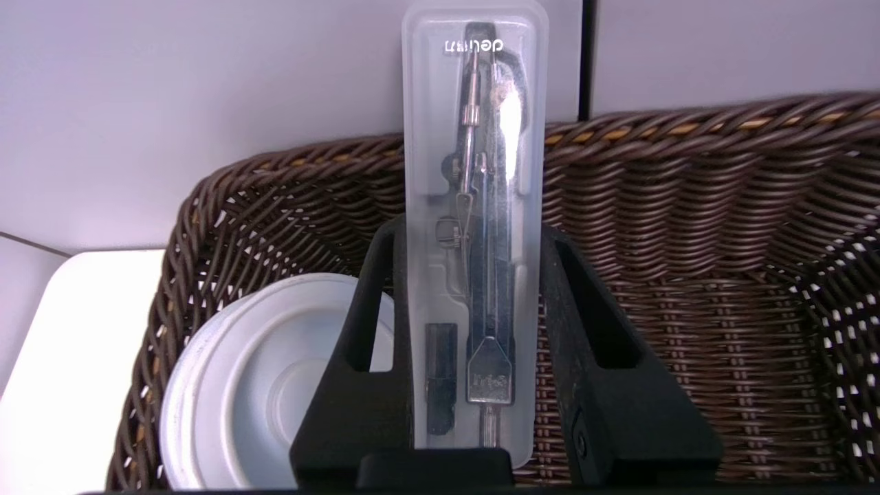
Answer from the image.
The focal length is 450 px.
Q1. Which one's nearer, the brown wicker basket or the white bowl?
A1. the white bowl

